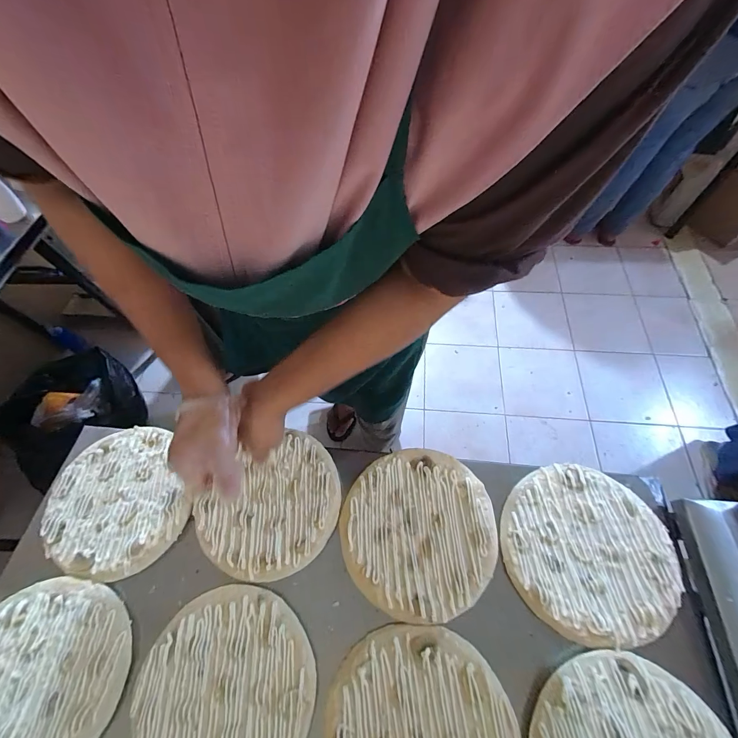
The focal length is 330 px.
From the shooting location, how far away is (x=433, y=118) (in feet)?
0.48

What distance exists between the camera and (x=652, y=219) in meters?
1.67

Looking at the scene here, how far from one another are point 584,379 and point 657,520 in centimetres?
103.5

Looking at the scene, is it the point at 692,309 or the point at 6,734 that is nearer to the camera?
the point at 6,734

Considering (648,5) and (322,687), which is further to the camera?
(322,687)

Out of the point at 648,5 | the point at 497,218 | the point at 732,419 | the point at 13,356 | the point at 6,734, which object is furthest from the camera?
the point at 13,356

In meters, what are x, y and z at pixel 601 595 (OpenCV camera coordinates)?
(0.279, 0.272, 0.401)

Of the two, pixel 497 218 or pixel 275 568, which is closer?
pixel 497 218

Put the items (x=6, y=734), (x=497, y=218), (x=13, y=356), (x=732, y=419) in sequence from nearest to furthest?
(x=497, y=218) < (x=6, y=734) < (x=732, y=419) < (x=13, y=356)

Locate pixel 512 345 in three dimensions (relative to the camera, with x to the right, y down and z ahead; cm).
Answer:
(60.7, -10.1, 141.2)

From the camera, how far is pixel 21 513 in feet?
3.92

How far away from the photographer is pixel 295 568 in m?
0.43

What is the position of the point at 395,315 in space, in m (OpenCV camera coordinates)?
(0.027, -0.055, 0.343)

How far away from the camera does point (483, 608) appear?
47.8 cm

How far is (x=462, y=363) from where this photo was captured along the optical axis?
1388 mm

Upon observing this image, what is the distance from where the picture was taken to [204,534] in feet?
1.50

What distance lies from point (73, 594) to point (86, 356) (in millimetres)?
1152

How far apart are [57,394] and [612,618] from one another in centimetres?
158.7

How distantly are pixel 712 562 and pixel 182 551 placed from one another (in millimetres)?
676

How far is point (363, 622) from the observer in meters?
0.42

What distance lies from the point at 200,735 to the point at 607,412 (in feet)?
4.72

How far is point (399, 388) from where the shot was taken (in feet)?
2.29

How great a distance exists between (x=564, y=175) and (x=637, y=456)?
1.34 m
